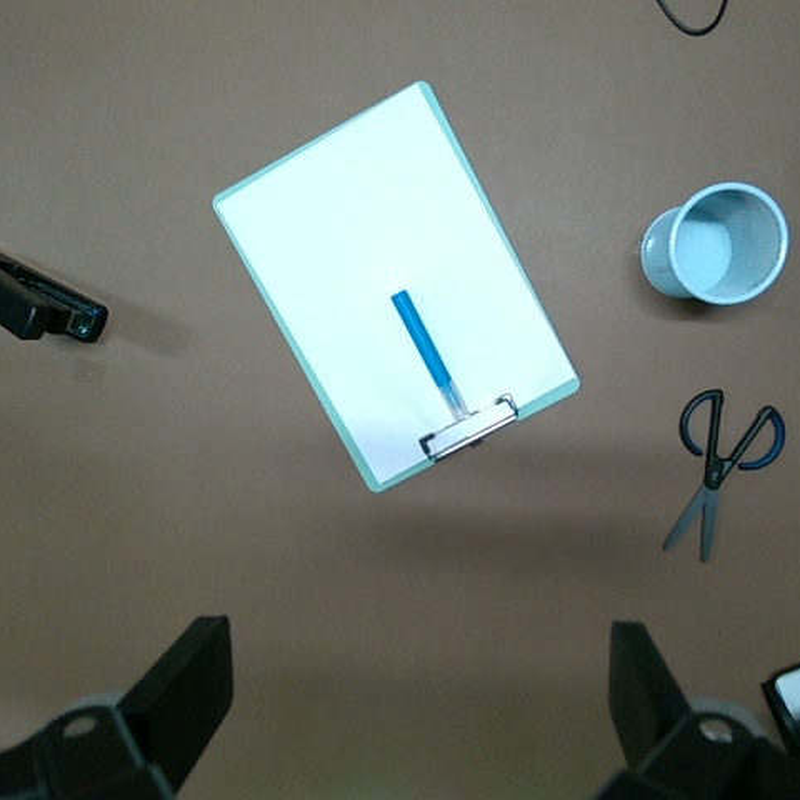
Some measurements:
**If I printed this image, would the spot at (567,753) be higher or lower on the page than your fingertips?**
Lower.

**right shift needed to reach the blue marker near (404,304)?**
Nope.

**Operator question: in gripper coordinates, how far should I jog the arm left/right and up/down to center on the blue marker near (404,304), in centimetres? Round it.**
Left by 4 cm, then up by 10 cm.

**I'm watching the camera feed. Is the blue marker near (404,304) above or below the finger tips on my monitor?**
Above.

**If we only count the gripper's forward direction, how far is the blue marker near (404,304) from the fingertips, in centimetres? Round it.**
43 cm.

